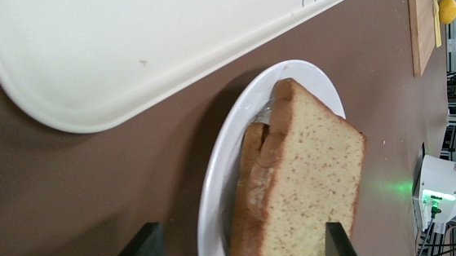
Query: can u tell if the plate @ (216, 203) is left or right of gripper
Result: left
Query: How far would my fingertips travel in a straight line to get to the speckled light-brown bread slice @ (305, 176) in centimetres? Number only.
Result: 8.0
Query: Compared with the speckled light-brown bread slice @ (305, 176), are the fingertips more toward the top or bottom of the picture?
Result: bottom
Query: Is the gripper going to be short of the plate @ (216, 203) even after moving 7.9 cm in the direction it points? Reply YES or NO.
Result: NO
